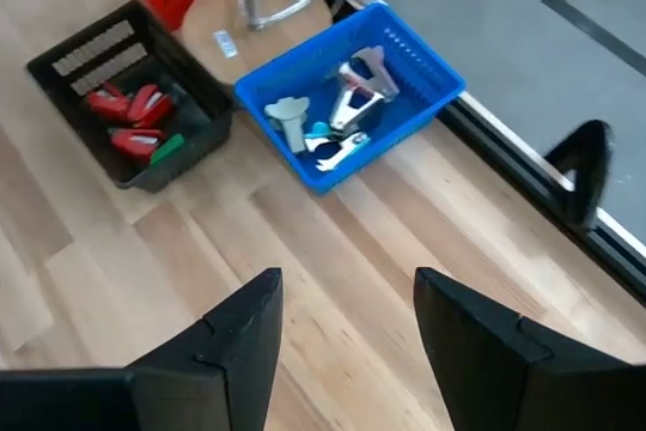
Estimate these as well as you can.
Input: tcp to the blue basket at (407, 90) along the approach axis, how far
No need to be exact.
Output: about 280mm
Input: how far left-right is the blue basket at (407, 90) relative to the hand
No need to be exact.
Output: 72mm right
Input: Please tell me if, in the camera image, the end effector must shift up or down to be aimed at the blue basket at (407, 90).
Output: up
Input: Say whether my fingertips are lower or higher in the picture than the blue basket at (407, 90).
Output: lower
